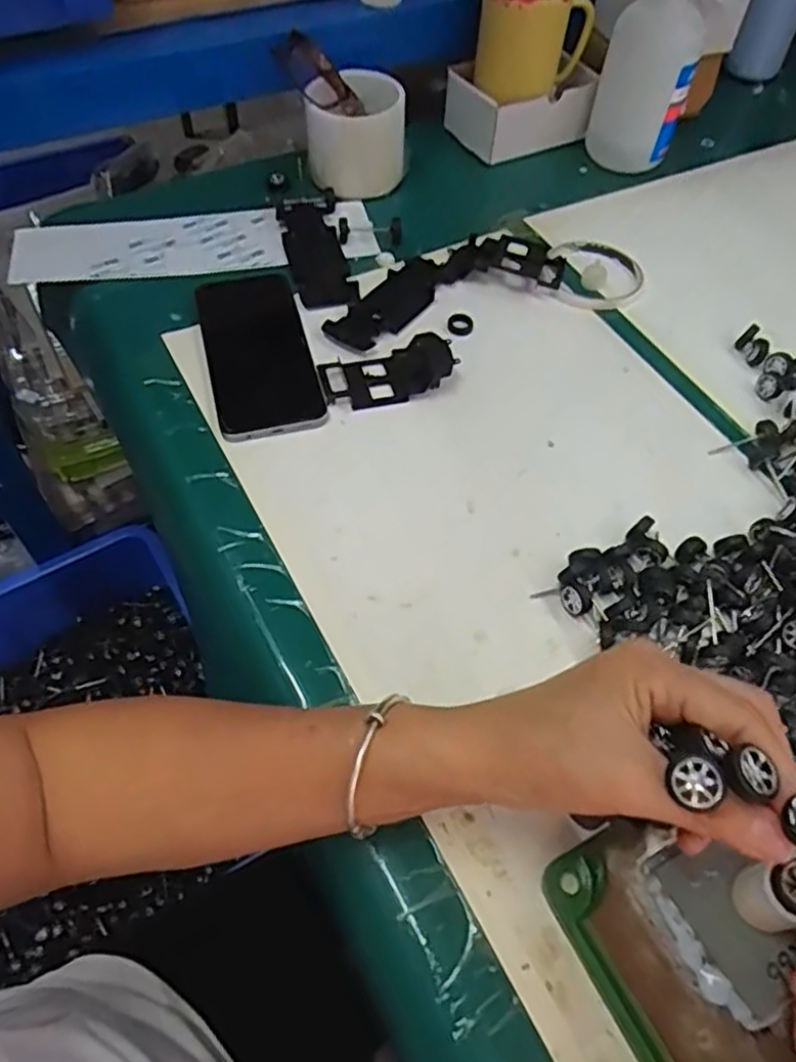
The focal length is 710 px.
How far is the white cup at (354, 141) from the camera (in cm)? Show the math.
Edge pixels: (354, 68), (354, 200)
Real size ≈ 11.9 cm
Size in the image = 200 - 68 = 132 px
Distance from the camera = focal length * real size / size in the image = 710 * 11.9 / 132 = 64.0 cm
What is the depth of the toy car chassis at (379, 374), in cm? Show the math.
Edge pixels: (325, 399), (456, 359)
Real size ≈ 10.0 cm
Size in the image = sqrt((456 - 325)^2 + (399 - 359)^2) = 137 px
Distance from the camera = focal length * real size / size in the image = 710 * 10.0 / 137 = 51.8 cm
